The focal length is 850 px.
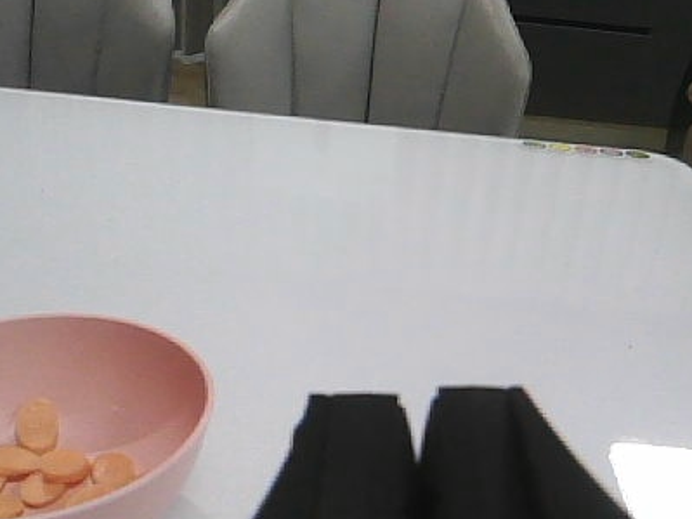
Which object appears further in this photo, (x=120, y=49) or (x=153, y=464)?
(x=120, y=49)

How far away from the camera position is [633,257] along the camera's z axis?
66.1cm

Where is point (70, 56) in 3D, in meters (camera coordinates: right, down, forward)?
(-0.427, -0.316, 1.348)

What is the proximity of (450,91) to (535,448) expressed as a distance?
1.222m

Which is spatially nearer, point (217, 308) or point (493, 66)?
point (217, 308)

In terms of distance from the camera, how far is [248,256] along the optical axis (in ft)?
1.989

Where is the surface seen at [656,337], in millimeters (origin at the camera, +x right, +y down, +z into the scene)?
(202, 51, 549)

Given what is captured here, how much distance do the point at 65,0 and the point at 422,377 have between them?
3.526 ft

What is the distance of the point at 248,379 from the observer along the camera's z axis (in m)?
0.468

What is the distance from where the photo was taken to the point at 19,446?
0.393 meters

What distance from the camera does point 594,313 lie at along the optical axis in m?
0.572

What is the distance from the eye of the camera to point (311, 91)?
1.314m

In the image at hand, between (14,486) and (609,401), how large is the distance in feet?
1.001

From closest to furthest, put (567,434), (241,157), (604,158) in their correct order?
(567,434)
(241,157)
(604,158)

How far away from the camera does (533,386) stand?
487 millimetres

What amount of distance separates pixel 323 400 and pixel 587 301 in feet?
1.654

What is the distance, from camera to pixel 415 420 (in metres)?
0.443

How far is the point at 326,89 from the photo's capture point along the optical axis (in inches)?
51.92

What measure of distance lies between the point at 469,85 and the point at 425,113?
0.086 metres

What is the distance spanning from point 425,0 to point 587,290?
0.798m

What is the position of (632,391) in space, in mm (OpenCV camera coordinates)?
(165, 76, 489)

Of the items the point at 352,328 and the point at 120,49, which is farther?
the point at 120,49

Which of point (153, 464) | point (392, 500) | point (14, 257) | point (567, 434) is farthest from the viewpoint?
point (14, 257)
